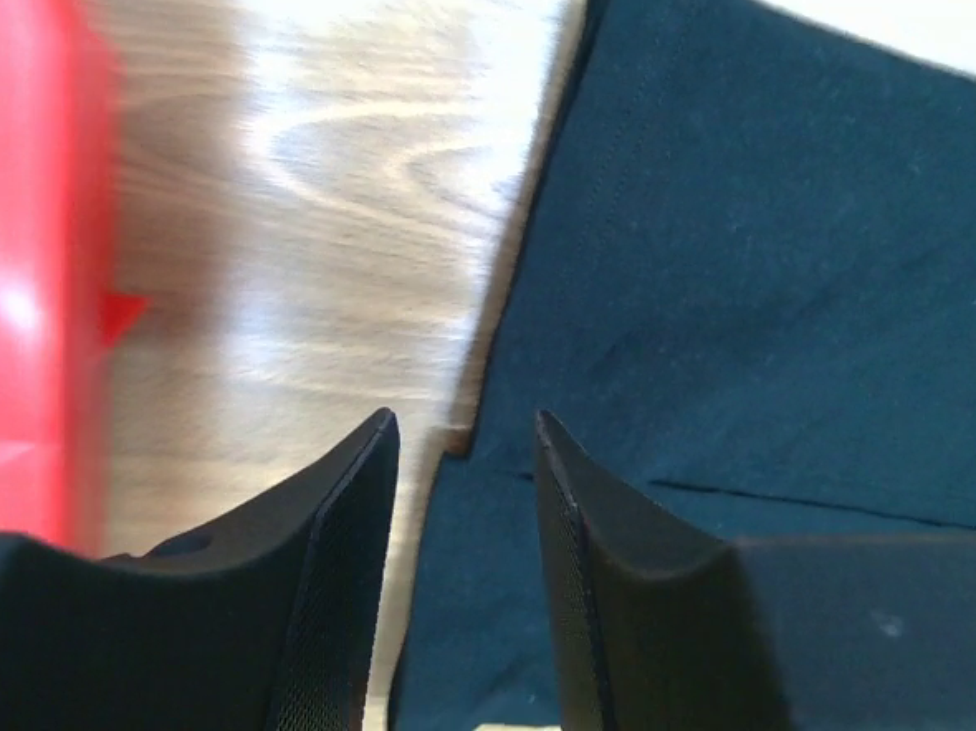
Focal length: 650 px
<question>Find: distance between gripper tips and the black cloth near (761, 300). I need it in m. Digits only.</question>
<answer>0.108</answer>
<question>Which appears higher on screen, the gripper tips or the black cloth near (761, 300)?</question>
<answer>the black cloth near (761, 300)</answer>
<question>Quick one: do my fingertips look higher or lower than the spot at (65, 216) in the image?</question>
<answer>lower</answer>
